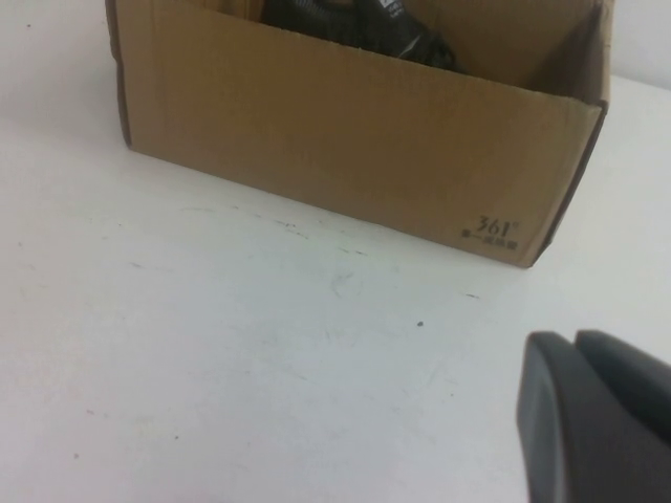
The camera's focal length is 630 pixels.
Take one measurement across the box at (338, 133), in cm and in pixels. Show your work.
Real span ~ 33.3 cm
Edges: (125, 133), (598, 133)
Span in the image = 598 - 125 = 473 px
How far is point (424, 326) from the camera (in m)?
0.39
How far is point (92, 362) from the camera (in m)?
0.34
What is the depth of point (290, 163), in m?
0.45
